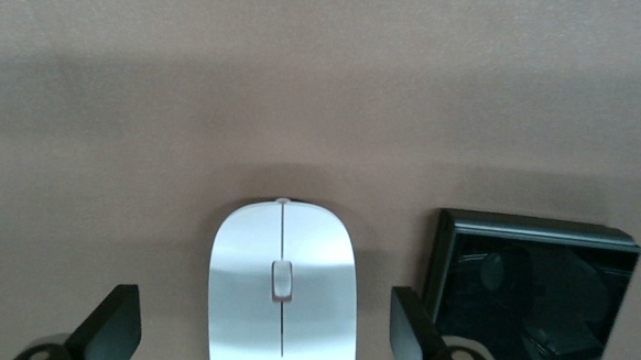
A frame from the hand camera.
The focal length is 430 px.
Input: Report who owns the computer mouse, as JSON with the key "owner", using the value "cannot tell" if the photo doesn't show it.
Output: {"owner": "cannot tell"}
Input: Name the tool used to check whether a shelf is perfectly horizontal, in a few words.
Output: A spirit level
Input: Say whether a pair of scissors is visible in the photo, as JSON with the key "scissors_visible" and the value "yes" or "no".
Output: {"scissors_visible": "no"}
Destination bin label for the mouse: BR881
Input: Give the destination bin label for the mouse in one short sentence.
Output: The destination bin label for the mouse is BR881.
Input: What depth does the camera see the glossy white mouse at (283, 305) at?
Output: It's about 156 mm away.
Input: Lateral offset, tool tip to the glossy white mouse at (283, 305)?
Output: 7 mm right, roughly.
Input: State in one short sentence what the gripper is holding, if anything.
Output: The gripper doesn't appear to be holding anything.
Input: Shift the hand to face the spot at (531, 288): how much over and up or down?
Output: Move 101 mm right and 11 mm up.
